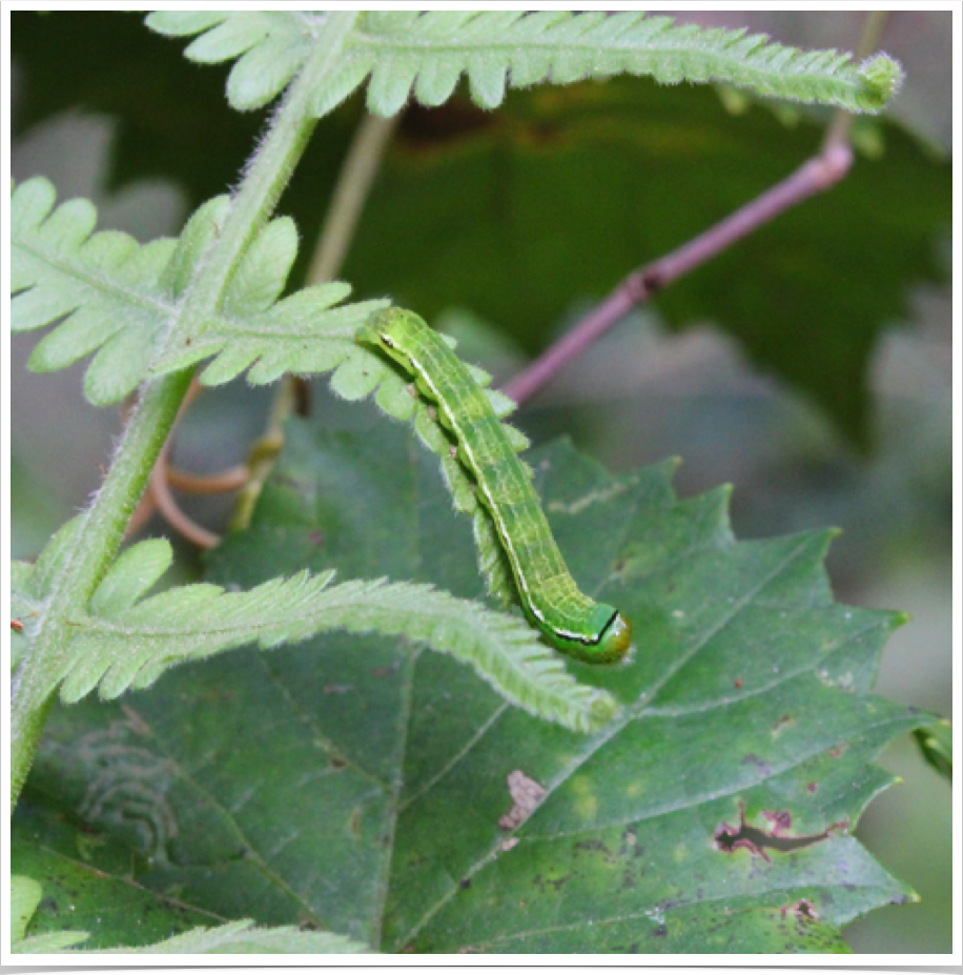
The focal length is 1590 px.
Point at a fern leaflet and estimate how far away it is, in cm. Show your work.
Position in the image: (515, 58)
Edge pixels: (147, 21), (899, 68)
Size in pixels = √((899 − 147)² + (68 − 21)²) = 753 px
Physical size ≈ 5.4 cm
Distance = focal length × physical size ÷ size in pixels = 1590 × 5.4 ÷ 753 = 11.4 cm
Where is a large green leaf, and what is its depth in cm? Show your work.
Position in the image: (463, 764)
Edge pixels: (46, 745), (923, 719)
Size in pixels = √((923 − 46)² + (745 − 719)²) = 877 px
Physical size ≈ 6.6 cm
Distance = focal length × physical size ÷ size in pixels = 1590 × 6.6 ÷ 877 = 12.0 cm
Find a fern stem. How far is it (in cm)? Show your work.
Position in the image: (162, 409)
Edge pixels: (11, 807), (339, 18)
Size in pixels = √((339 − 11)² + (807 − 18)²) = 854 px
Physical size ≈ 5.9 cm
Distance = focal length × physical size ÷ size in pixels = 1590 × 5.9 ÷ 854 = 11.0 cm
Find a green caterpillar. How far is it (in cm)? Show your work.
Position in the image: (503, 491)
Edge pixels: (395, 308), (603, 662)
Size in pixels = √((603 − 395)² + (662 − 308)²) = 411 px
Physical size ≈ 2.9 cm
Distance = focal length × physical size ÷ size in pixels = 1590 × 2.9 ÷ 411 = 11.2 cm
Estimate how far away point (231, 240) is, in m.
0.11
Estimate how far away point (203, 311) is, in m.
0.11
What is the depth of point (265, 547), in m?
0.13
